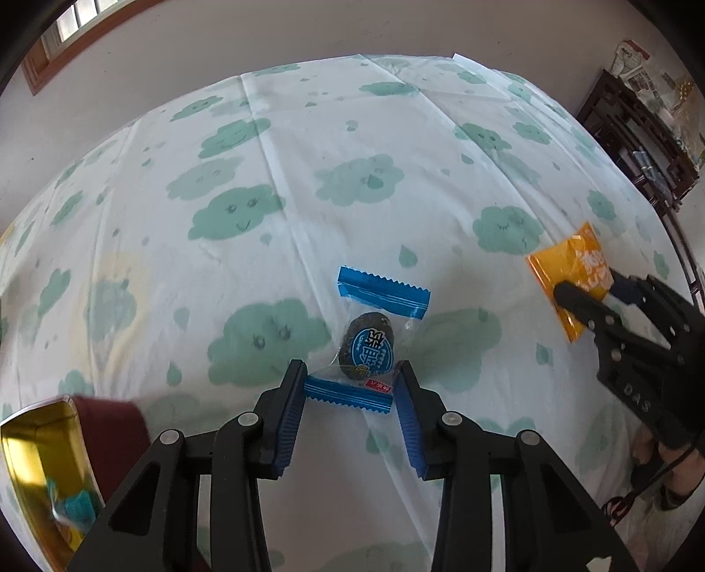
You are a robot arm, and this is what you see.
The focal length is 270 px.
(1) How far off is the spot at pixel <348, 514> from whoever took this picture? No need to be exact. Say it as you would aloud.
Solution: Ten centimetres.
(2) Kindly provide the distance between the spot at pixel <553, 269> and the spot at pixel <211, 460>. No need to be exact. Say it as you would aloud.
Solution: Twenty-one centimetres.
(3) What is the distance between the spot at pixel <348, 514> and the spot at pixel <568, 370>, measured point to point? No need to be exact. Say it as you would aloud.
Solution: Sixteen centimetres.
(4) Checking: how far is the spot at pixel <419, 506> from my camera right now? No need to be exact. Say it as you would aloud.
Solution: Ten centimetres.
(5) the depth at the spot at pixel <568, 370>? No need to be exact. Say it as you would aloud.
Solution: Thirteen centimetres.
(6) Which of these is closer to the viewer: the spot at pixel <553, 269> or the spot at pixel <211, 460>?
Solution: The spot at pixel <211, 460>.
